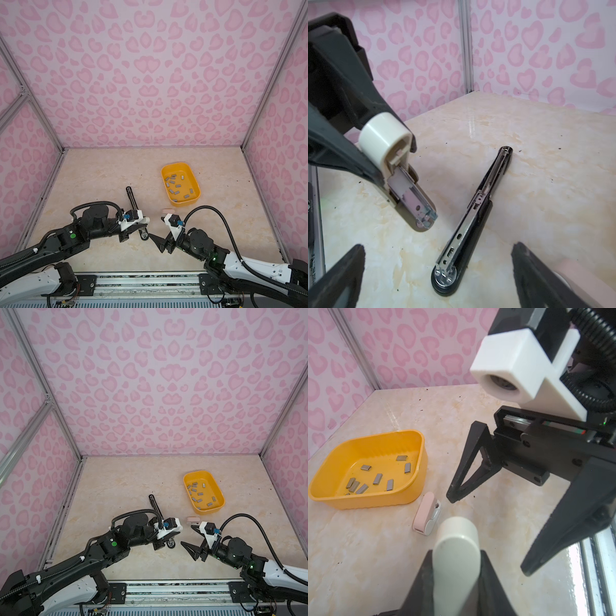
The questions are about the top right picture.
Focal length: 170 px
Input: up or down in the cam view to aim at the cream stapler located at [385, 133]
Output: The answer is up.
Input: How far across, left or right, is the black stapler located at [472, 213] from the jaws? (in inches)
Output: For the black stapler located at [472, 213]: 2.2 inches to the right.
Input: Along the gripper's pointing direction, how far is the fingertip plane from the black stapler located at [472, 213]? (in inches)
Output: Something like 5.4 inches.
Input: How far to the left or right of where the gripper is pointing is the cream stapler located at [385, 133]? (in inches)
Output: Something like 0.9 inches to the left.
